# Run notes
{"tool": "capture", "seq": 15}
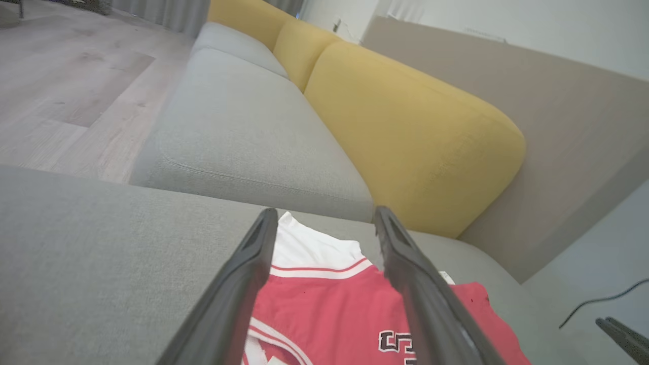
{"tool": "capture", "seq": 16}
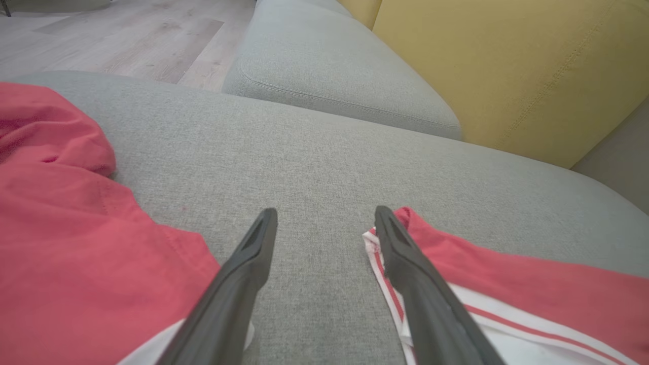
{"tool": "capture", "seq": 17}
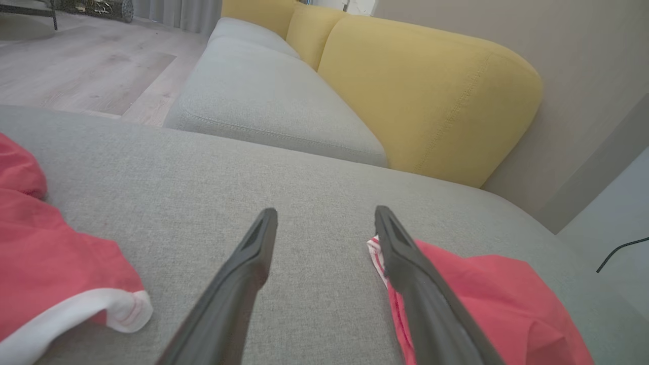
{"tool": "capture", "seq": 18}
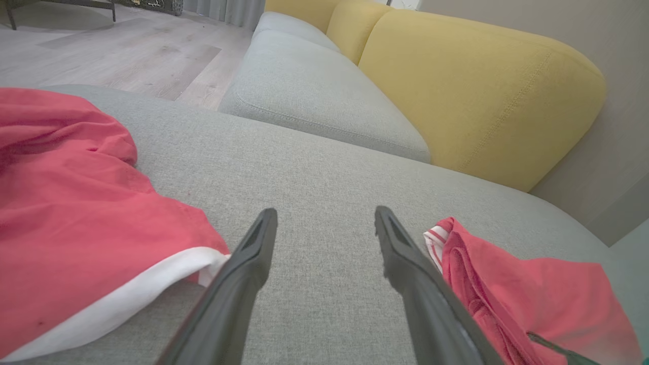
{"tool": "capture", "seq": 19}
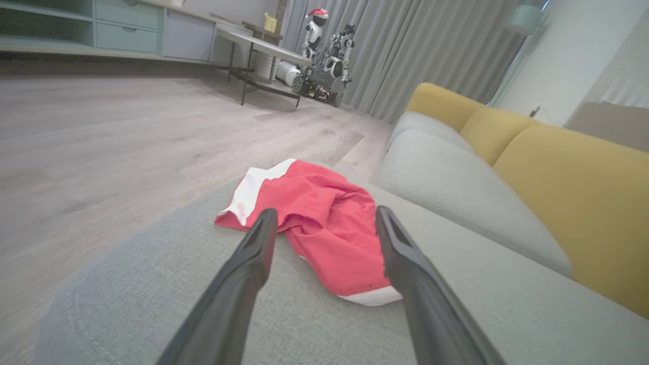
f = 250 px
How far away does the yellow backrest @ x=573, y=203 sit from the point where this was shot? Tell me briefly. Roughly 79.3 centimetres from the viewpoint.
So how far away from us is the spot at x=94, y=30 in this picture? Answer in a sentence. The depth is 129.9 centimetres.
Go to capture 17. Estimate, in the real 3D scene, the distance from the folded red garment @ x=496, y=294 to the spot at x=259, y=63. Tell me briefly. Somewhere around 99.7 centimetres.
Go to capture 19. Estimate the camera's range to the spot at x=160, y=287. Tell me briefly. Close to 21.1 centimetres.
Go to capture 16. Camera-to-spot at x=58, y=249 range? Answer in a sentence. The depth is 10.1 centimetres.
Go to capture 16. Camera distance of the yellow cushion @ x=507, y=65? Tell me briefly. 55.3 centimetres, roughly.
